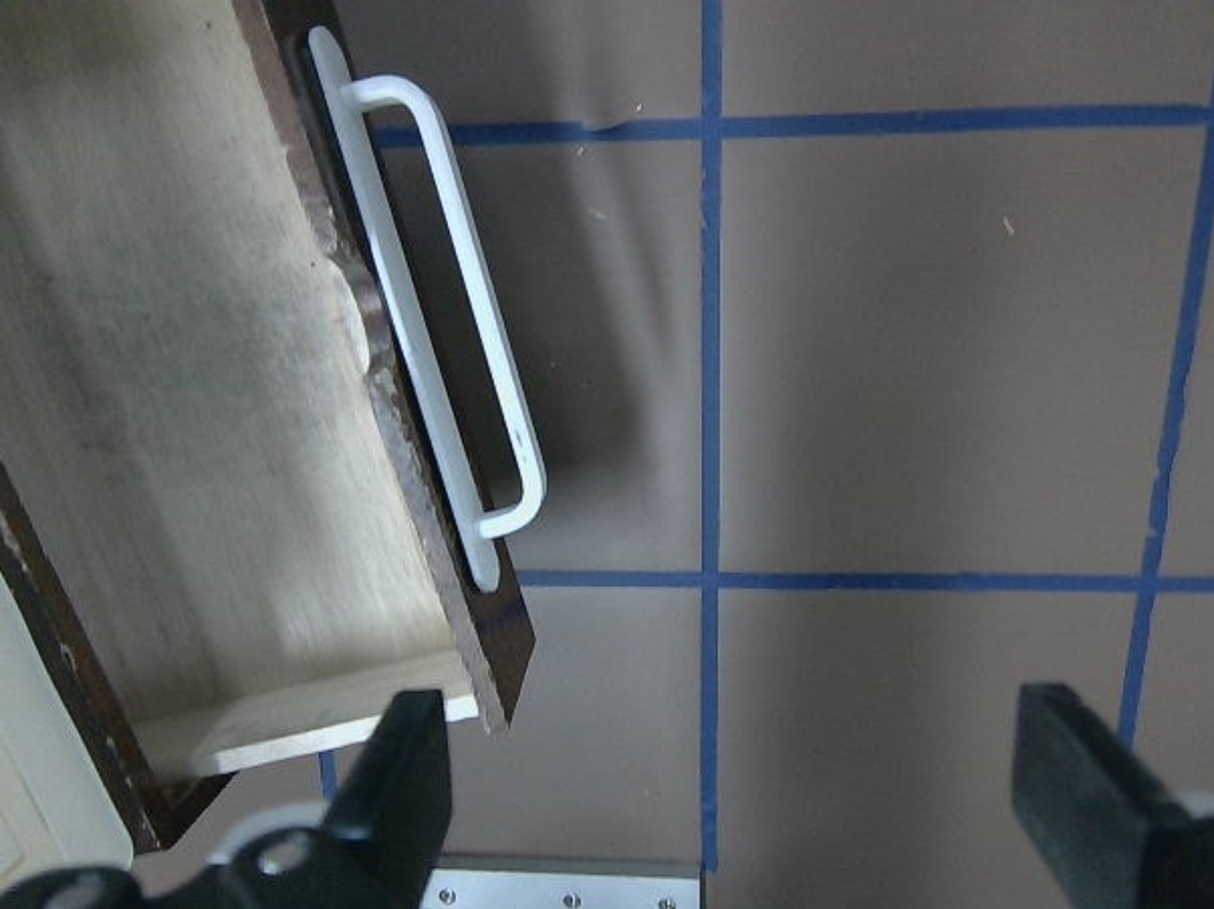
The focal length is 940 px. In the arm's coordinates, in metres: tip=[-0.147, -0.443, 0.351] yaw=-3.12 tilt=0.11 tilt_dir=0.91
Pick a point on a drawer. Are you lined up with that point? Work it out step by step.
Drawer: at (202, 402)
Spot straight below the gripper: (742, 364)
Error right in the image ≈ -0.219 m
Error up in the image ≈ 0.008 m (measured in the arm's xy plane; from this camera angle, the point appears below the landing spot)
Image right, in the arm's axes = (cos(yaw), sin(yaw)) = (cos(-3.12), sin(-3.12)) = (-1.000, -0.022)
Image up, in the arm's axes = (-sin(yaw), cos(yaw)) = (0.022, -1.000)
Move = error right · image right + error up · image up = -0.219 · (-1.000, -0.022) + 0.008 · (0.022, -1.000) = (0.219, -0.003) m
New position = tip + move = (-0.147, -0.443) + (0.219, -0.003) = (0.072, -0.446) m
Length of the move = √(0.219² + (-0.003)²) = 0.219 m
Lined up (within 0.02 m)? 0.219 ≥ 0.02, so no
